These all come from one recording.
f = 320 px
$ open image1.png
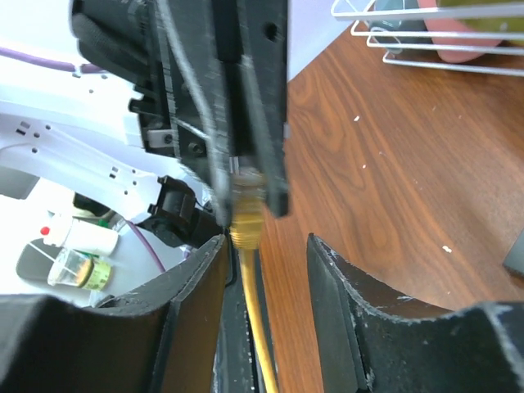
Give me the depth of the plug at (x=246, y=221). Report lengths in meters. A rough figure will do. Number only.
0.12
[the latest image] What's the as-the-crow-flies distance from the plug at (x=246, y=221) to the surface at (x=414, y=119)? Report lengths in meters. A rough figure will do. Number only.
0.34
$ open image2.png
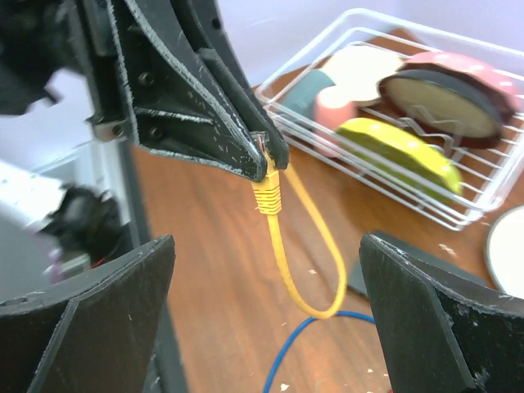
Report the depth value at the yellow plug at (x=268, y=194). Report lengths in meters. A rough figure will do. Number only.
0.17
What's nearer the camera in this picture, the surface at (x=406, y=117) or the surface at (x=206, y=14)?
surface at (x=206, y=14)
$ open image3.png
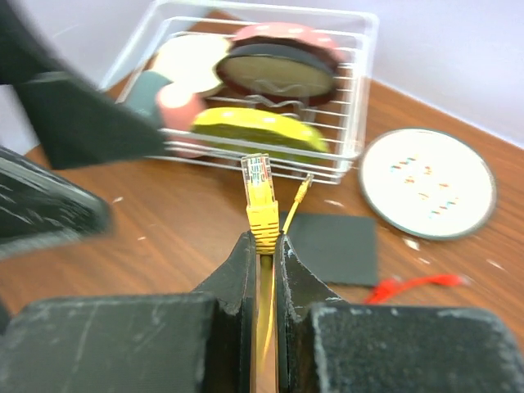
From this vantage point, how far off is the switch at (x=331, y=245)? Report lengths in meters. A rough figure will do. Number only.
0.45
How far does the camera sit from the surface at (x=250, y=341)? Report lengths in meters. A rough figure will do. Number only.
0.06
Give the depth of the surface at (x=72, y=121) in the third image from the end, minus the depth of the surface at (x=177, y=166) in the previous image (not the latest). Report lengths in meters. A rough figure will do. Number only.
-0.36
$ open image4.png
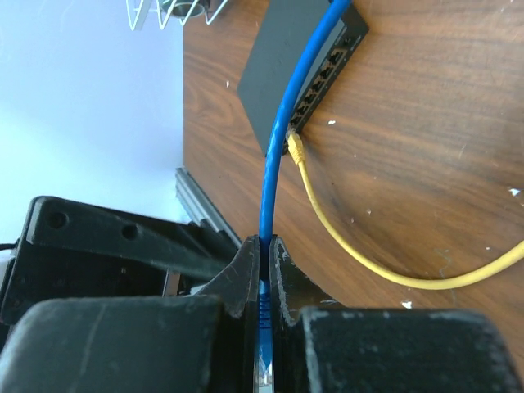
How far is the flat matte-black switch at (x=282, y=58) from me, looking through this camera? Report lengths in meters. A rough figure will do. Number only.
0.29
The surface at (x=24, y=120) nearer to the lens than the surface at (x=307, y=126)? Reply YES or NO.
NO.
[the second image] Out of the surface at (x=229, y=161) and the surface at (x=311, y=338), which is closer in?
surface at (x=229, y=161)
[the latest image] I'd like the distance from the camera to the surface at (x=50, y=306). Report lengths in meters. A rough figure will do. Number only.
0.03
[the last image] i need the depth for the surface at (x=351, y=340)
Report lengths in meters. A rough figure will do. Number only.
0.03
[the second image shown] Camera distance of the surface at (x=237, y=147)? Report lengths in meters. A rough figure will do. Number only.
0.16
